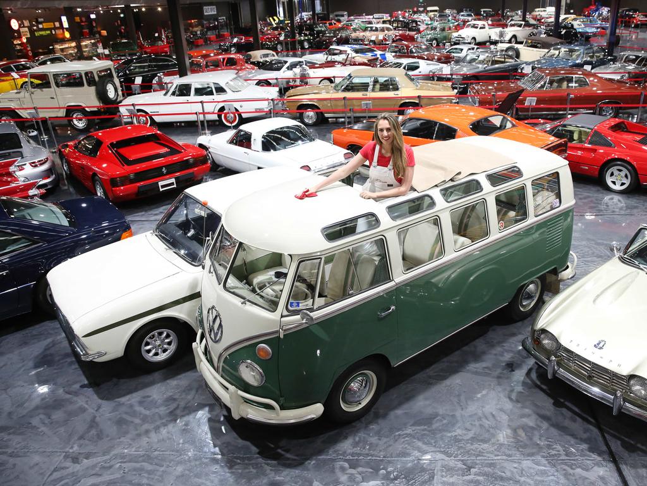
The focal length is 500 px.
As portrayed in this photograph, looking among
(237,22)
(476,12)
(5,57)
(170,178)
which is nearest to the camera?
(170,178)

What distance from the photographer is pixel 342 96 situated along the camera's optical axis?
46.2 ft

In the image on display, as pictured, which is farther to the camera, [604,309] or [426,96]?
[426,96]

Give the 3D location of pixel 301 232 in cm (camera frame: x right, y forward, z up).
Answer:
(-17, 390, 8)

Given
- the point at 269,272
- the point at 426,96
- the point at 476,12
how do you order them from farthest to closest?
the point at 476,12 > the point at 426,96 > the point at 269,272

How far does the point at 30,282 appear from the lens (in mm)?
6168

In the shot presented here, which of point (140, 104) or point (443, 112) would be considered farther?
point (140, 104)

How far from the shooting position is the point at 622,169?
9.26m

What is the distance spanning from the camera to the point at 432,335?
15.9ft

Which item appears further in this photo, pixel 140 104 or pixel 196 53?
pixel 196 53

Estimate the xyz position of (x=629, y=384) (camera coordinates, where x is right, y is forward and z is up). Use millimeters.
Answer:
(2462, 4035, -1136)

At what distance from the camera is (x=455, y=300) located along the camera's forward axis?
4.88 metres

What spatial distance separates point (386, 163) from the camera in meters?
4.76

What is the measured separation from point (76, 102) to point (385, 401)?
48.1 ft

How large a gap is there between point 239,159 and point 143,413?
6.36 meters

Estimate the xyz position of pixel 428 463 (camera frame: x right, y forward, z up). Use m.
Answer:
(0.87, 4.17, -1.83)

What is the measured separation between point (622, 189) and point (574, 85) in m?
5.62

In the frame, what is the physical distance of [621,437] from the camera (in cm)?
431

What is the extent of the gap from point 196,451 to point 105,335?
57.7 inches

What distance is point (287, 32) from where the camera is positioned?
128 feet

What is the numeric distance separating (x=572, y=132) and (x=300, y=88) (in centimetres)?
805

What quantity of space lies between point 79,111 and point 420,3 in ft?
171

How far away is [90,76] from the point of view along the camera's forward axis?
15.3m
